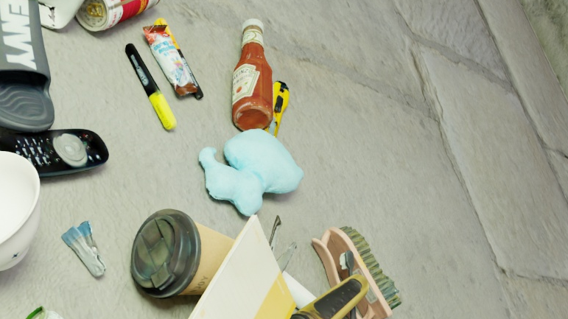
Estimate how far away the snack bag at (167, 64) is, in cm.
89.4
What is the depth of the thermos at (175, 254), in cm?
72.4
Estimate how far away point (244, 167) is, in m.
0.872
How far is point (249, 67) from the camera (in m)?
0.962
